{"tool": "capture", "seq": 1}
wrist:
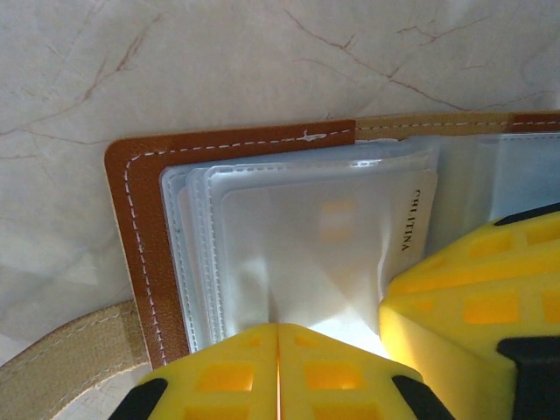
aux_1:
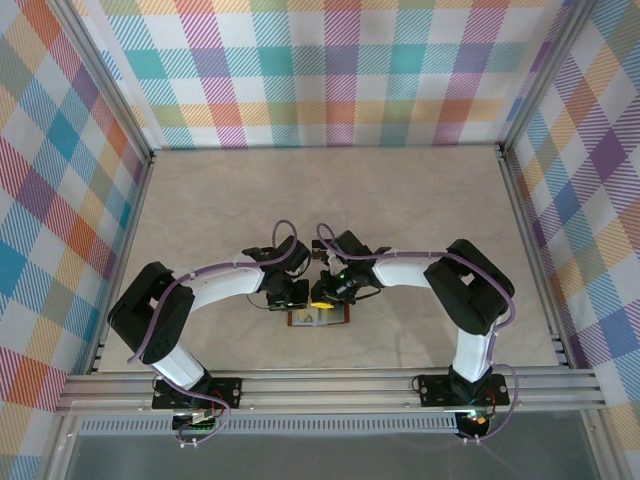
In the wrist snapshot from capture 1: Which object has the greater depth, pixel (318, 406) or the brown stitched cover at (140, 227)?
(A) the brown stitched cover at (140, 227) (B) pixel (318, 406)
(A) the brown stitched cover at (140, 227)
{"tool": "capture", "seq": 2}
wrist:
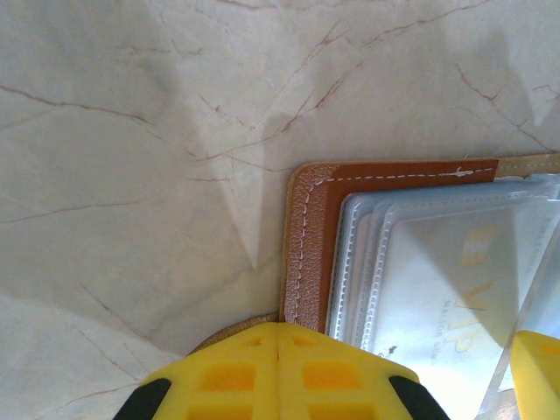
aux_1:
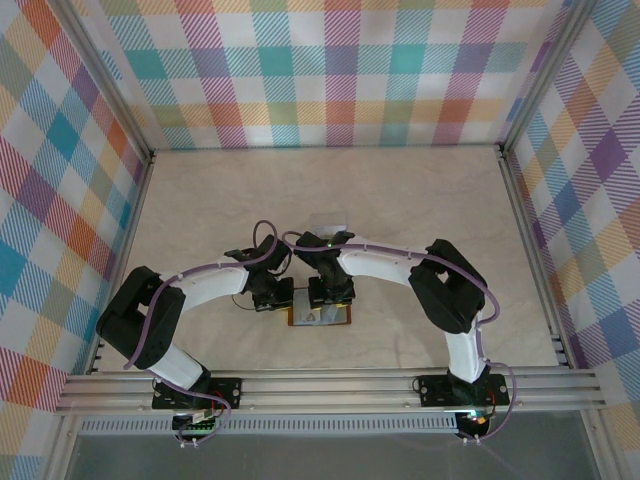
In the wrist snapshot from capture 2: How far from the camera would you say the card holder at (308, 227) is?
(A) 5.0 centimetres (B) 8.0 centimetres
(B) 8.0 centimetres
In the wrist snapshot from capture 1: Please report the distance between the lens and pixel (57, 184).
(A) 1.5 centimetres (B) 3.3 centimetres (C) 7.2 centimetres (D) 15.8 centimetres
(C) 7.2 centimetres
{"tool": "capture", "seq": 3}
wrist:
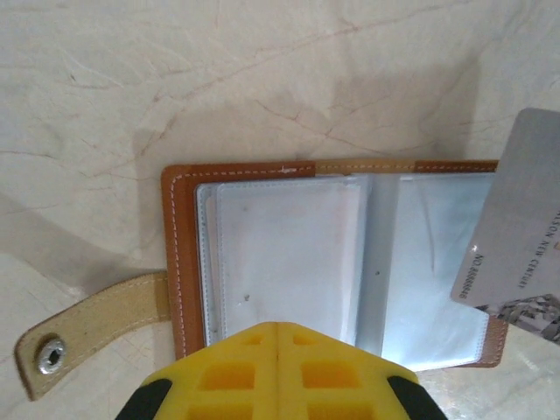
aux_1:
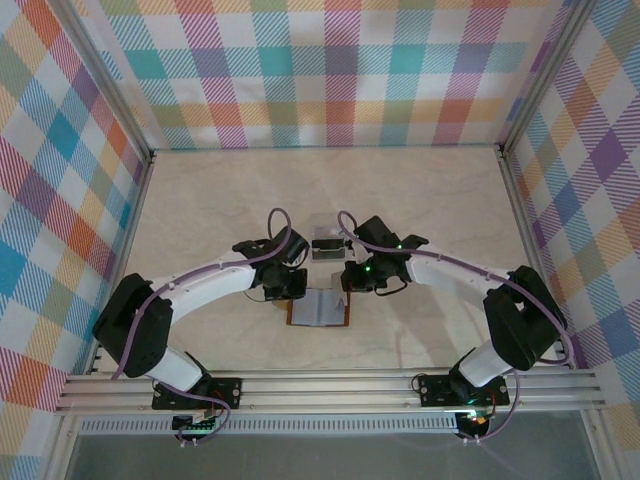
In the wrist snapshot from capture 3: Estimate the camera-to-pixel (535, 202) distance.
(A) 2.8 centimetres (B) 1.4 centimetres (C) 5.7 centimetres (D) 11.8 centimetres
(D) 11.8 centimetres
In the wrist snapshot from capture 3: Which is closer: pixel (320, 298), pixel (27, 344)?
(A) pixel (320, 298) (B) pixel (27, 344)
(B) pixel (27, 344)
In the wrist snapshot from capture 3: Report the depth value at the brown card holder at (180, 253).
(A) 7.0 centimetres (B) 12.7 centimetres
(B) 12.7 centimetres
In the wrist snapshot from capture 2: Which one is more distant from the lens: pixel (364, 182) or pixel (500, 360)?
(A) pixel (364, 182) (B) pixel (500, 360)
(B) pixel (500, 360)
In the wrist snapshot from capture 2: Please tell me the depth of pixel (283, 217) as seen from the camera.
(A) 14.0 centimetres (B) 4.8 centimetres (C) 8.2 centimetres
(C) 8.2 centimetres
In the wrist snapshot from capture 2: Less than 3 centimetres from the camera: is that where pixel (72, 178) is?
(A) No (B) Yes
(A) No
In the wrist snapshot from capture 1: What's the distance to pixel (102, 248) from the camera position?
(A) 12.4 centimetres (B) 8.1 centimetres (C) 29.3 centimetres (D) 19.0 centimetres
(B) 8.1 centimetres
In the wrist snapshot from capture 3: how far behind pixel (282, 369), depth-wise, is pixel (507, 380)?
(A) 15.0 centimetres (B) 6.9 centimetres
(A) 15.0 centimetres
